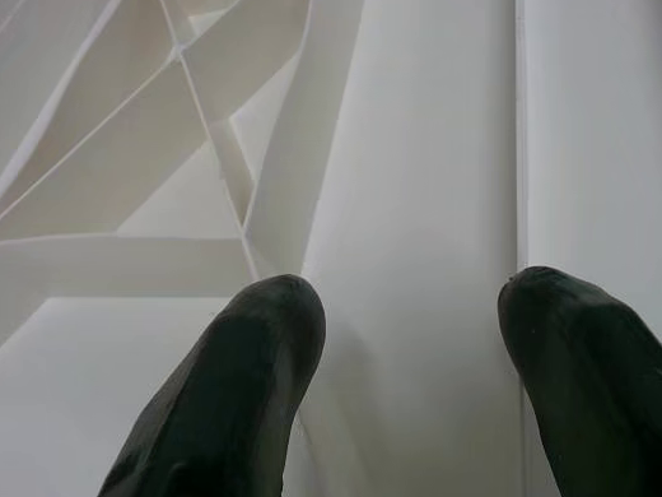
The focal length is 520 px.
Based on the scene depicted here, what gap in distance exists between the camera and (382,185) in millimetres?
157

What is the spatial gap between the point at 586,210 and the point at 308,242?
77mm

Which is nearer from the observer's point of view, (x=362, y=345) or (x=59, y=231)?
(x=362, y=345)

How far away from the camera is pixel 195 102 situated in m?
0.189

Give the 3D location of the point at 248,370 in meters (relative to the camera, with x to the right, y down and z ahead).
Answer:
(-0.011, 0.016, 0.068)

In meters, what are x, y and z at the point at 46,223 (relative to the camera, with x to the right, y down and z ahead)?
(-0.091, -0.008, 0.171)

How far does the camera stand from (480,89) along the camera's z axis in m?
0.161

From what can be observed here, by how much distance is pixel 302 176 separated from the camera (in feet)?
0.530

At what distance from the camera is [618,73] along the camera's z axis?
145mm

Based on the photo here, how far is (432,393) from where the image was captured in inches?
4.39

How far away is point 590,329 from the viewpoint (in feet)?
0.226

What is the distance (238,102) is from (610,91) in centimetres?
12.7

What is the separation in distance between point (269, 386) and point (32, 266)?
130 millimetres

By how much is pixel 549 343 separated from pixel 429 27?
141mm

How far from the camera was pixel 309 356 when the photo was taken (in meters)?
0.092

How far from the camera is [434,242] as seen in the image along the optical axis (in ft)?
0.456

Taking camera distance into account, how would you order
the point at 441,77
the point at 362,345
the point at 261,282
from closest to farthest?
the point at 261,282 → the point at 362,345 → the point at 441,77

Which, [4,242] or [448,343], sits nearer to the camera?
[448,343]

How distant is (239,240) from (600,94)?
0.111 meters

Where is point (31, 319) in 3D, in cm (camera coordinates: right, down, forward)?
(-9.8, 2.3, 17.5)

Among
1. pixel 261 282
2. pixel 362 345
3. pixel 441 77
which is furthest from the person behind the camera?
pixel 441 77

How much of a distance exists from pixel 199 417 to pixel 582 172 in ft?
0.386
